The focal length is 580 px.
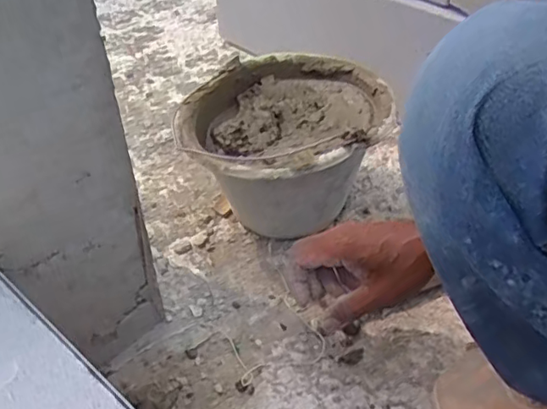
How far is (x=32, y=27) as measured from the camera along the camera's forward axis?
15.09 inches

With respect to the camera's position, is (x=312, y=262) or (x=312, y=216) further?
(x=312, y=216)

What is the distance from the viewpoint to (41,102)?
413mm

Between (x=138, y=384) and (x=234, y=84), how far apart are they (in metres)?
0.388

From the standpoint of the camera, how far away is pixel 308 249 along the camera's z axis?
543mm

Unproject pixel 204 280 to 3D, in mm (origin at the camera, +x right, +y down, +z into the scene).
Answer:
(-85, 93, 705)

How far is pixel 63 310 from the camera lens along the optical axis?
0.524 meters

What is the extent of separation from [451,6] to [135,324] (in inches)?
22.89

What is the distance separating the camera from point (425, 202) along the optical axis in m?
0.341

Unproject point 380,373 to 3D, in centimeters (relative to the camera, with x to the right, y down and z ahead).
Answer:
(11.4, 18.0, 61.1)

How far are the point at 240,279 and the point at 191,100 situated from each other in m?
0.227

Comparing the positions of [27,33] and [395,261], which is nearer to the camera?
[27,33]

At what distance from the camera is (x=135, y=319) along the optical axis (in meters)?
0.610

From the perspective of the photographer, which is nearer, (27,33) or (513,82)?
(513,82)

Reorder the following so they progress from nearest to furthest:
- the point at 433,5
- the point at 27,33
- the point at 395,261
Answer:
1. the point at 27,33
2. the point at 395,261
3. the point at 433,5

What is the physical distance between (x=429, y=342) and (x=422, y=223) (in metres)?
0.319

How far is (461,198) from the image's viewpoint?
31.4 centimetres

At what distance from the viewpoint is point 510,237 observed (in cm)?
31.2

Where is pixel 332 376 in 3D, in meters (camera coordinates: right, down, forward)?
(0.062, 0.182, 0.607)

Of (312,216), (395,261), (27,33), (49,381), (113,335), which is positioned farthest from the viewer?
(312,216)

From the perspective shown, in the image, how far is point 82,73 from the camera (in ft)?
1.401

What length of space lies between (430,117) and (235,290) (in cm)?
43.5

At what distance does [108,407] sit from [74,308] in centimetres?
24.0
